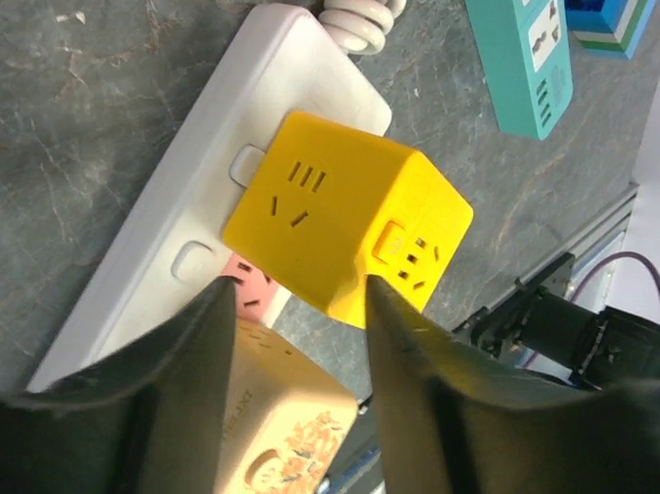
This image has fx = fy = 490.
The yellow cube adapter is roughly 57 mm across.
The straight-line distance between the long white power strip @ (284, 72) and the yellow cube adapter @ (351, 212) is 62 mm.
